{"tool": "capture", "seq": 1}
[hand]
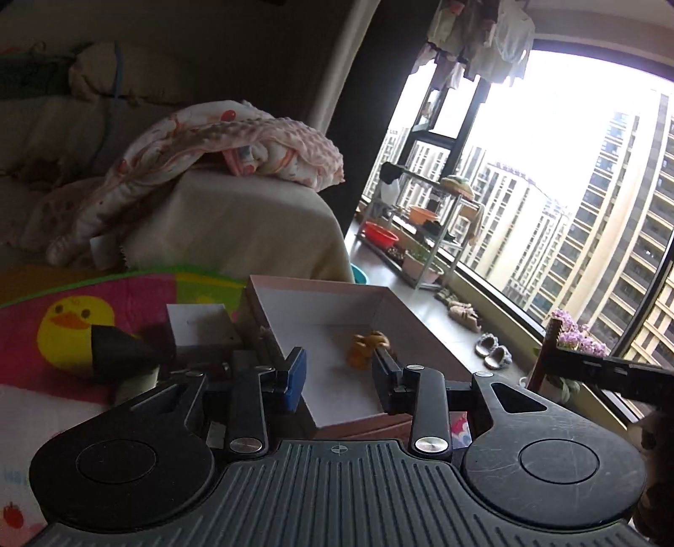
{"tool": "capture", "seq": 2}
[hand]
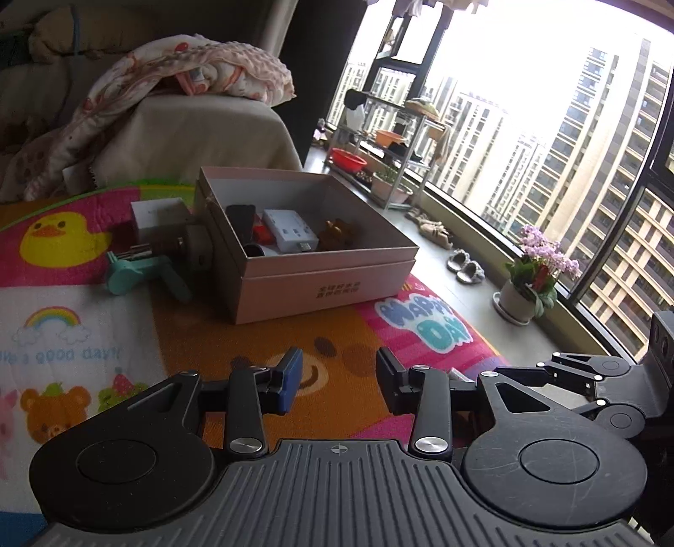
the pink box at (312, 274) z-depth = 26.4 cm
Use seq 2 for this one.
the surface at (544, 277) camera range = 141.3 cm
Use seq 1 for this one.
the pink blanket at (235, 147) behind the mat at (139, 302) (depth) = 9.0 cm
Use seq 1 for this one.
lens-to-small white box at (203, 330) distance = 28.6 cm
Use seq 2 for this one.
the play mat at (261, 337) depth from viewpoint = 25.5 cm
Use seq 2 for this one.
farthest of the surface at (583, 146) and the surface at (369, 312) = the surface at (583, 146)
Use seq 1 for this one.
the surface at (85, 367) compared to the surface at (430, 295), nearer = the surface at (85, 367)
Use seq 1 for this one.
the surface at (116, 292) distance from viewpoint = 30.6 cm
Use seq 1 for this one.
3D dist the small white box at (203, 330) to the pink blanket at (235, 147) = 26.2 cm
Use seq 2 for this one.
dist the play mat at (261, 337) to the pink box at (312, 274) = 6.8 cm
